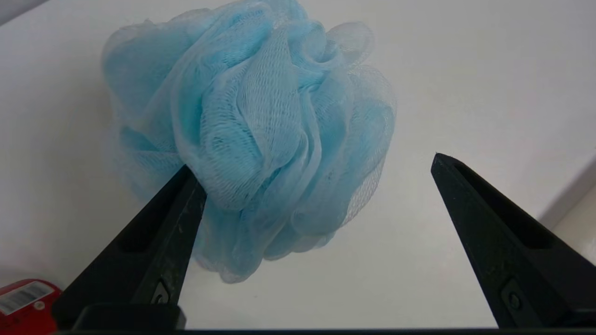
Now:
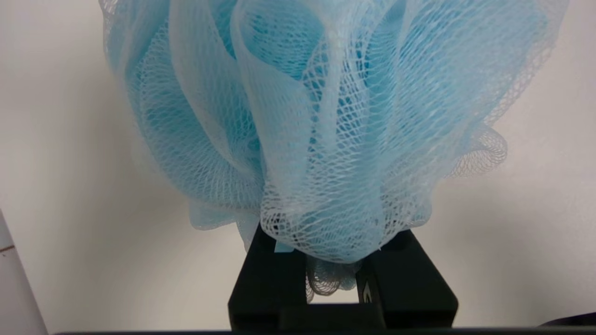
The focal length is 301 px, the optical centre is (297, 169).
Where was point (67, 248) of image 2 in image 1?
out of view
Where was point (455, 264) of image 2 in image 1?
out of view
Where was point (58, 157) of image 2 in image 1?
out of view
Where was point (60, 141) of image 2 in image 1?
out of view
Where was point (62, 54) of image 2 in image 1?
out of view
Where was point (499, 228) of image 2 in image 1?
out of view
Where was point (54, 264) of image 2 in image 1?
out of view
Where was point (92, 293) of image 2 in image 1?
out of view
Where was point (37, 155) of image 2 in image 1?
out of view
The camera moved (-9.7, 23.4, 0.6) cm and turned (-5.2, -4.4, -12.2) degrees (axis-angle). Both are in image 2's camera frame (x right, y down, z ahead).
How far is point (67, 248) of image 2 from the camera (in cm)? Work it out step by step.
Match in image 1: out of view, so can't triangulate
Depth by eye ≈ 27.9 cm
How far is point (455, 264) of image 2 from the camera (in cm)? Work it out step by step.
Match in image 1: out of view, so can't triangulate
Depth by eye ≈ 24.2 cm
